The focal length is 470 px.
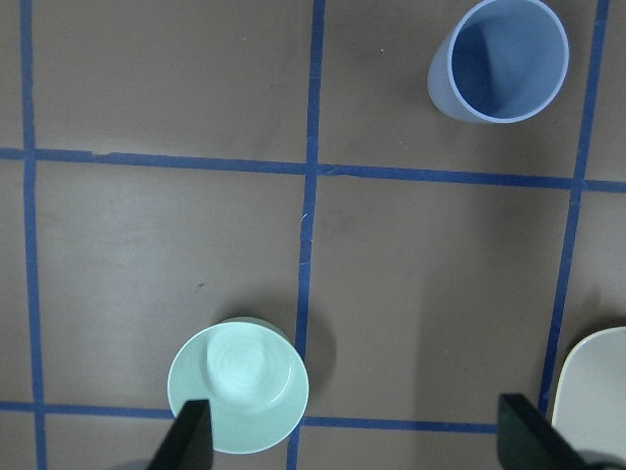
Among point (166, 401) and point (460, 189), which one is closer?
point (460, 189)

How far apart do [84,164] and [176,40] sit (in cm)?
13.3

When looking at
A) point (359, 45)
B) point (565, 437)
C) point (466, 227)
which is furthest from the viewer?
point (565, 437)

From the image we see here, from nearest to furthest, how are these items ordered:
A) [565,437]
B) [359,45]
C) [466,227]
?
[359,45], [466,227], [565,437]

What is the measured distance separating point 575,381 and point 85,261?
1.530 feet

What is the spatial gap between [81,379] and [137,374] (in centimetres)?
5.3

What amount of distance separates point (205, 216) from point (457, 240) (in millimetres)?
226

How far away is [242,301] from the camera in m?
0.43

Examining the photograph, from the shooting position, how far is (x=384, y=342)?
441mm

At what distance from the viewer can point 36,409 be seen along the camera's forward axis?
451 millimetres

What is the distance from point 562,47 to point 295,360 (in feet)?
1.03

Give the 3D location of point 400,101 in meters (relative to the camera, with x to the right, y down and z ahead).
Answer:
(0.075, -0.115, 0.404)

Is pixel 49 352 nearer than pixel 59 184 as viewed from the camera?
No

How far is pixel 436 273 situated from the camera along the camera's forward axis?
430mm

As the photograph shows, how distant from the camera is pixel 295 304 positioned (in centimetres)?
43.4

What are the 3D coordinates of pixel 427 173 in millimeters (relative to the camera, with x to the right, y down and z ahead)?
(101, -54, 414)

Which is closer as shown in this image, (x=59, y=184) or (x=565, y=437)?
(x=59, y=184)

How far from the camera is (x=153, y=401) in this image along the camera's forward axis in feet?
1.48

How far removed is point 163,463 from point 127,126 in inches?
13.91

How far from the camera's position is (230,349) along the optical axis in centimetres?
44.0

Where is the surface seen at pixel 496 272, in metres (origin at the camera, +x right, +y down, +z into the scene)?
(0.168, 0.034, 0.430)

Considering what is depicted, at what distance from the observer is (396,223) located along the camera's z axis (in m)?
0.42

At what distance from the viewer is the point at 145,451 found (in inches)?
18.09
